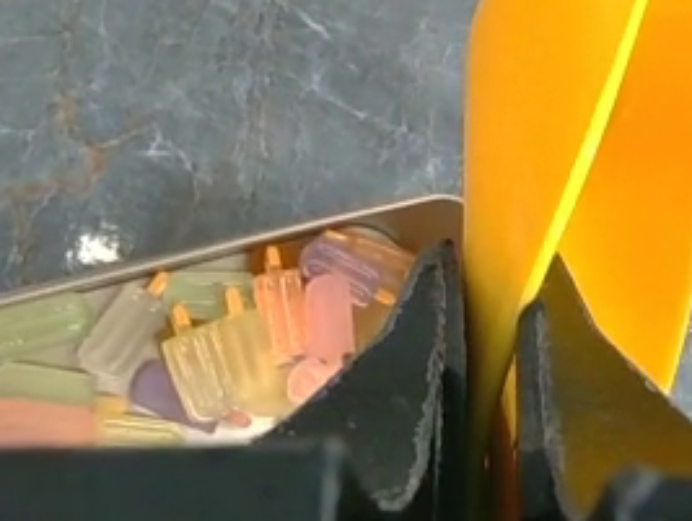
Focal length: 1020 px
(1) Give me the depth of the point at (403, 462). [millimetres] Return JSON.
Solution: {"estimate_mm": 78}
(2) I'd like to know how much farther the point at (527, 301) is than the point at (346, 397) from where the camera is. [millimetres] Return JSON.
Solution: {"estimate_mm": 24}
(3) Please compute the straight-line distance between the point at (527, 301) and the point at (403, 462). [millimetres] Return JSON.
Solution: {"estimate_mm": 44}
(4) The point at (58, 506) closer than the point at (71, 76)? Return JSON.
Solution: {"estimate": true}
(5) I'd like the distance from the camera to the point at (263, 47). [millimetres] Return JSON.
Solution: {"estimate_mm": 351}
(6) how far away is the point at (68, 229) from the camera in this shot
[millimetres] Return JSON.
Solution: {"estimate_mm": 314}
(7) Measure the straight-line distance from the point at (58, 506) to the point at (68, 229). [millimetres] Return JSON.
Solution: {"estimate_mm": 287}
